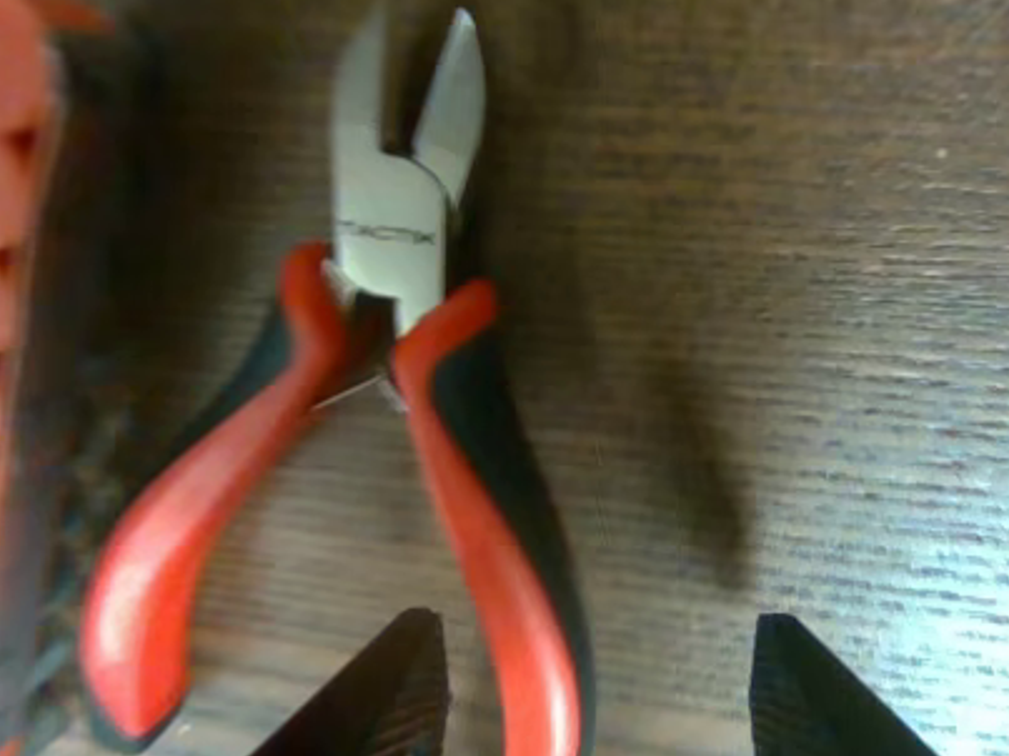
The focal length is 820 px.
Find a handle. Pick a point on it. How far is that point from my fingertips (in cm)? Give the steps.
Where the fingertips would meet: at (586, 650), depth: about 9.5 cm
Handle: at (481, 471), depth: about 9.8 cm
Forward = object depth - fingertip depth = 9.8 - 9.5 = 0.3 cm
Right of the fingertips: about -1.3 cm
Down from the fingertips: about -2.1 cm
Total distance = sqrt(forward^2 + right^2 + down^2) = sqrt(0.3^2 + (-1.3)^2 + (-2.1)^2) = 2.5 cm
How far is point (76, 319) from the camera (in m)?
0.10
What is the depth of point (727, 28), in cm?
8.5
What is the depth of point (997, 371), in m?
0.09
